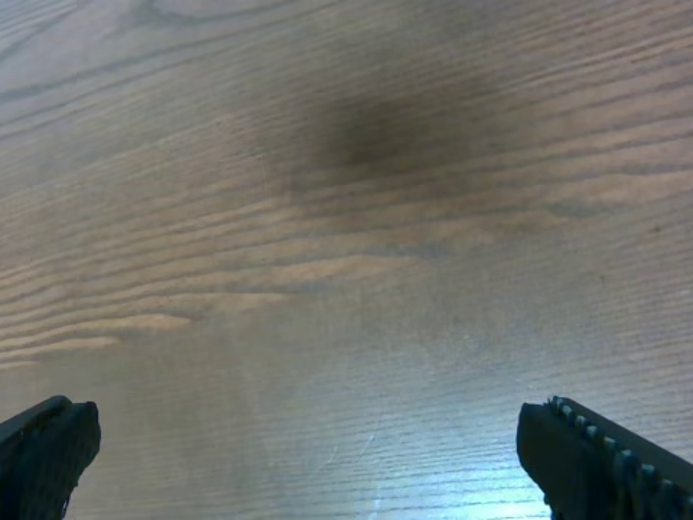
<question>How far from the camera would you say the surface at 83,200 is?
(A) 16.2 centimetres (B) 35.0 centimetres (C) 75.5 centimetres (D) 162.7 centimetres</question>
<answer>B</answer>
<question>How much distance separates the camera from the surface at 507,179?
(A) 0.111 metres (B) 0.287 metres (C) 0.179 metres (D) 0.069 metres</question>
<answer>B</answer>
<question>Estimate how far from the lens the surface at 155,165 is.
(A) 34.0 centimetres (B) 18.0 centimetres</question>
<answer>A</answer>
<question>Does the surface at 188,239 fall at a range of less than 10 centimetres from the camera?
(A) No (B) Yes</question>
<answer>A</answer>
